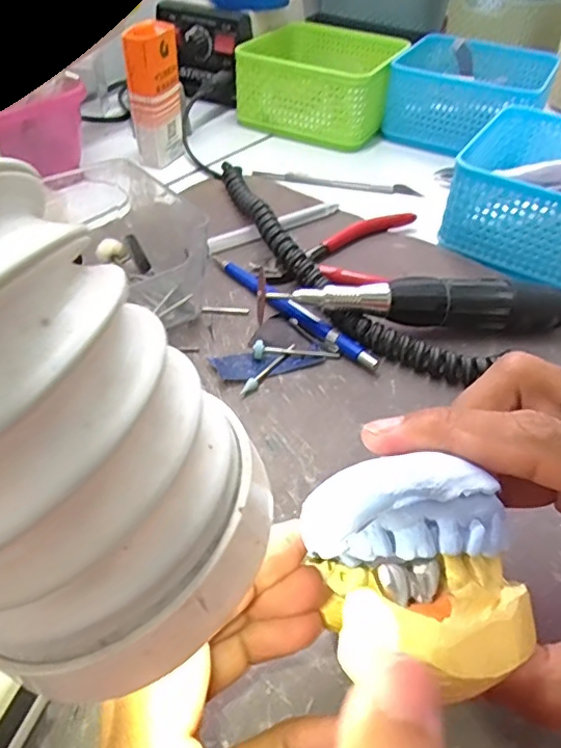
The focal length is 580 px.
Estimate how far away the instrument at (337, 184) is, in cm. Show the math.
Edges: (251, 173), (417, 192)
Physical size ~ 13.4 cm
Apparent size = sqrt((417 - 251)**2 + (192 - 173)**2) = 167 px
Distance from the camera = focal length * physical size / apparent size = 580 * 13.4 / 167 = 46.5 cm
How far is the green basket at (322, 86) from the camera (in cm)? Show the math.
Edges: (236, 48), (407, 48)
Physical size ~ 16.0 cm
Apparent size = 407 - 236 = 171 px
Distance from the camera = focal length * physical size / apparent size = 580 * 16.0 / 171 = 54.3 cm
